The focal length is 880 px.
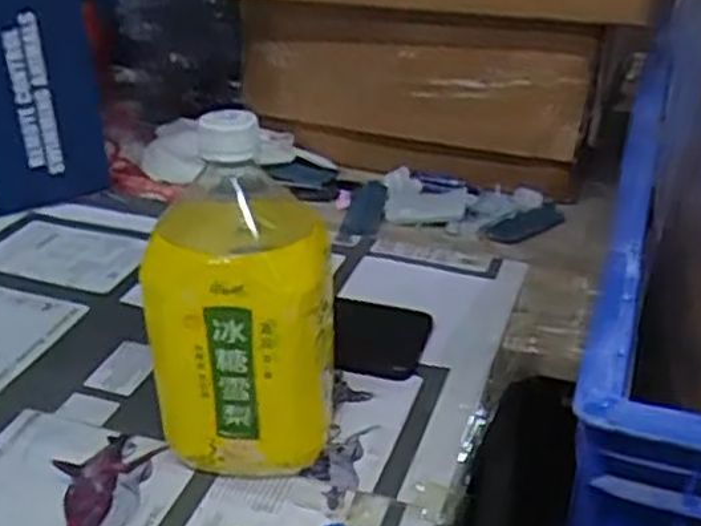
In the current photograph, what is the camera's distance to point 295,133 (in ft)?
2.967

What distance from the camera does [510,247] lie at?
0.756 metres

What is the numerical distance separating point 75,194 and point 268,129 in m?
0.212

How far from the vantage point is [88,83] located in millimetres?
772

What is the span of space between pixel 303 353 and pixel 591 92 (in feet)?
1.457

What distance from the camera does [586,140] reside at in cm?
83.2

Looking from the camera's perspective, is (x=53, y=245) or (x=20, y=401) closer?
(x=20, y=401)

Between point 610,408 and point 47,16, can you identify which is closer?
point 610,408

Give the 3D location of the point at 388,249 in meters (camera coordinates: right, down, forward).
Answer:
(0.032, -0.011, 0.763)

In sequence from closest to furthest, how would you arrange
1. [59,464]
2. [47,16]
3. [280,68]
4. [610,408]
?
1. [610,408]
2. [59,464]
3. [47,16]
4. [280,68]

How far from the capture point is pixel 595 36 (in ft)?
2.422

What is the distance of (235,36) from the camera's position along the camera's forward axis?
0.871 meters

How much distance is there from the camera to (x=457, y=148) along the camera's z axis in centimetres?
84.1

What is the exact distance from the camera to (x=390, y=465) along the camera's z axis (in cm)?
51.7

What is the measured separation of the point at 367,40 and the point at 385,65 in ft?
0.090

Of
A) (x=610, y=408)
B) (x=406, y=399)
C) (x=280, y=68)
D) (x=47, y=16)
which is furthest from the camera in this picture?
(x=280, y=68)

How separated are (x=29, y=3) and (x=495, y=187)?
1.452 ft

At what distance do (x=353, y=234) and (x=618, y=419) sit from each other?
0.409m

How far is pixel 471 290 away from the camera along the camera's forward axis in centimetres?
70.4

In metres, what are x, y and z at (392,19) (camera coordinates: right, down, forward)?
(0.035, -0.206, 0.767)

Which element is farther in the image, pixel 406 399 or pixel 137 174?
pixel 137 174

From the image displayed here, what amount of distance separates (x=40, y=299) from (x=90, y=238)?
8.6 cm

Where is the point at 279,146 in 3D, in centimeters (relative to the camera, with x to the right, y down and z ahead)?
(-7.1, -11.4, 87.7)
